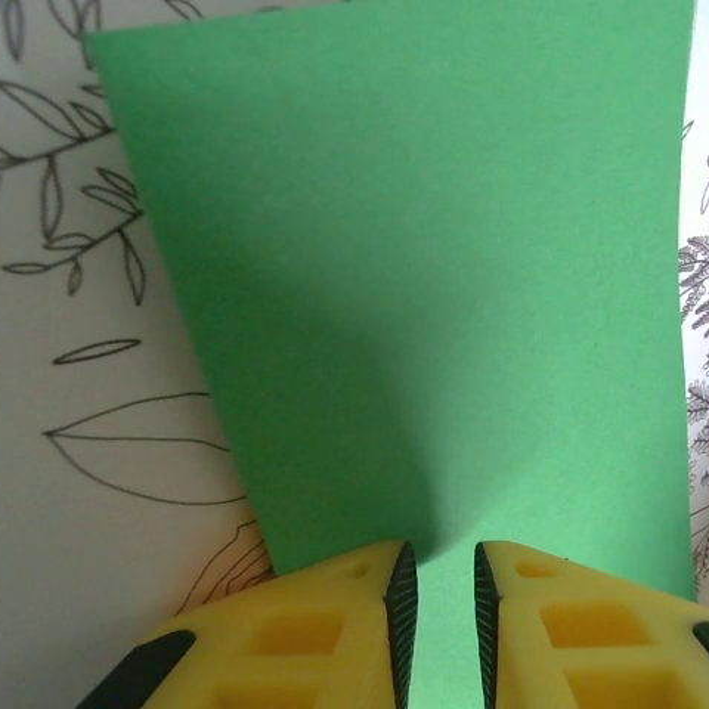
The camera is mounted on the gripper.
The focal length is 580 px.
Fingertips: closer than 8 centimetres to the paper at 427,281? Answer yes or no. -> yes
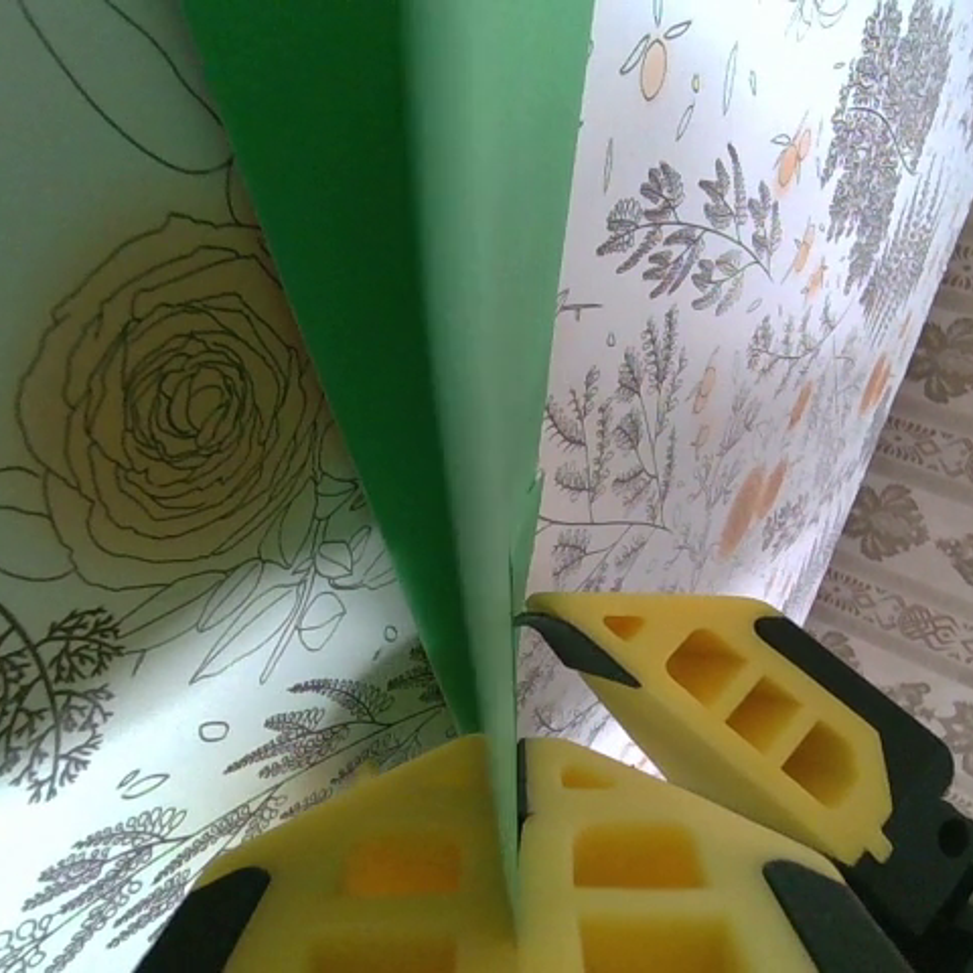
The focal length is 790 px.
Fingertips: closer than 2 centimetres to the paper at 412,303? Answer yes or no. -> no
